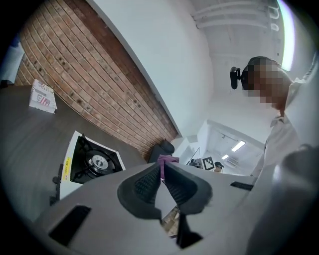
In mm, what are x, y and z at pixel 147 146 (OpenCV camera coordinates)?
(-201, 332, 1160)

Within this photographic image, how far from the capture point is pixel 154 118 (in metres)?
1.033

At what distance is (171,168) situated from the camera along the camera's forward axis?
0.087m

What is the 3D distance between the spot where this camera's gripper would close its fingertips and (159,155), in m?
1.152

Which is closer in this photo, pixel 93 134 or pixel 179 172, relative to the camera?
pixel 179 172

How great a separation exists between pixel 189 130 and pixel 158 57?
4.564 ft

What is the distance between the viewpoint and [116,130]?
75.0 cm

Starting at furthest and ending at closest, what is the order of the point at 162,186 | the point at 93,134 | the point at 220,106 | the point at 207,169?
the point at 220,106, the point at 162,186, the point at 93,134, the point at 207,169

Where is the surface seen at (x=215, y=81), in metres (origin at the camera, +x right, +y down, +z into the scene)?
(1.470, -1.175, 1.580)

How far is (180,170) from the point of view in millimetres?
77

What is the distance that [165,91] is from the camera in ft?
2.634

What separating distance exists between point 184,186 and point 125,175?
0.203 ft

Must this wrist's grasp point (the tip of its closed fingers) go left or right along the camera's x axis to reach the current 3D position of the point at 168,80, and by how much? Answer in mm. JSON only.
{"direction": "right", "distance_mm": 78}

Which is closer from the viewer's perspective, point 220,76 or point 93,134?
point 93,134

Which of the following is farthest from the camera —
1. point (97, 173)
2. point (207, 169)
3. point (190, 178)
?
point (207, 169)

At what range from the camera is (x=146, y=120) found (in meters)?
0.961

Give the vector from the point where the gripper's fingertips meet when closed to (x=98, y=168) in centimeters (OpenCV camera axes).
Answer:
(-22.3, 9.5, 9.0)

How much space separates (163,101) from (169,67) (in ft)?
1.289

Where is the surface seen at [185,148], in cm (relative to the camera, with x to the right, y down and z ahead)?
(59.9, 55.8, 174.2)

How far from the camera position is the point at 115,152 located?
1.217ft

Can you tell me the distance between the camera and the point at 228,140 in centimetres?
278.4

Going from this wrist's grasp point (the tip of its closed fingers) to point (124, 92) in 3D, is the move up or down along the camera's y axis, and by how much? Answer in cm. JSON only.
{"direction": "up", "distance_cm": 37.3}

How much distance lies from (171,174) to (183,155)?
6.891 feet

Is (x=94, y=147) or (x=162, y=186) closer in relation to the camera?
(x=94, y=147)

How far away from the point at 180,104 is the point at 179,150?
99.0cm

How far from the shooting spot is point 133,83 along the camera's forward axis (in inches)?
26.59

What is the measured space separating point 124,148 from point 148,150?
53.8 centimetres
